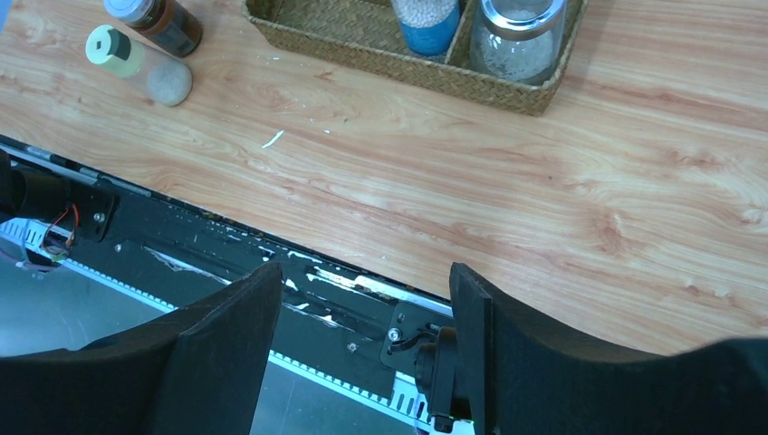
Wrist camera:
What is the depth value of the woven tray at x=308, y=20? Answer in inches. Looks like 19.1 inches.
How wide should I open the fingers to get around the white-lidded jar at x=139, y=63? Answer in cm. Somewhere near 4.8 centimetres.
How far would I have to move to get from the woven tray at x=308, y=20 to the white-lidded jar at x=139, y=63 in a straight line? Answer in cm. Estimated: 20.6 centimetres.
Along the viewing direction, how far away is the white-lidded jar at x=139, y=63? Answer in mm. 452 millimetres, roughly.
